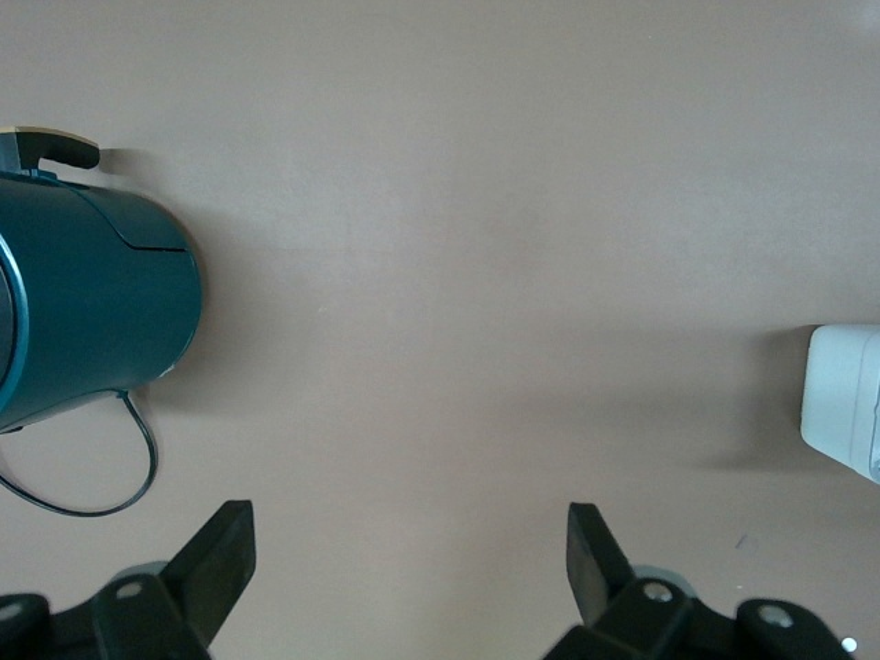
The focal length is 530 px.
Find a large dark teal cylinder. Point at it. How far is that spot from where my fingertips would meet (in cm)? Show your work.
Where the fingertips would meet: at (410, 537), depth ~ 16.4 cm
Large dark teal cylinder: at (99, 292), depth ~ 44.8 cm
Ahead = object depth - fingertip depth = 44.8 - 16.4 = 28.4 cm
Right of the fingertips ~ -28.2 cm
Down from the fingertips ~ -9.9 cm
Straight-line distance = sqrt(ahead**2 + right**2 + down**2) = sqrt(28.4**2 + (-28.2)**2 + (-9.9)**2) = 41.2 cm
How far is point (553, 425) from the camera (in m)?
0.623
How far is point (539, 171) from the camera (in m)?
0.591
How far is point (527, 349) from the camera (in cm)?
61.4
